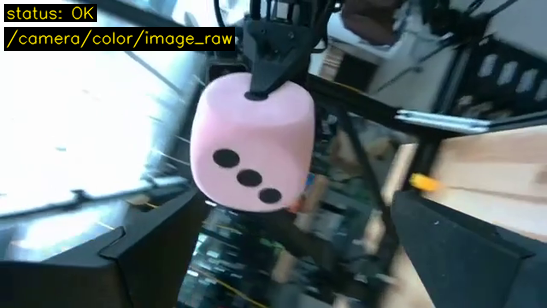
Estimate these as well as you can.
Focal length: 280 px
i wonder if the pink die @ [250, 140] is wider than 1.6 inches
yes
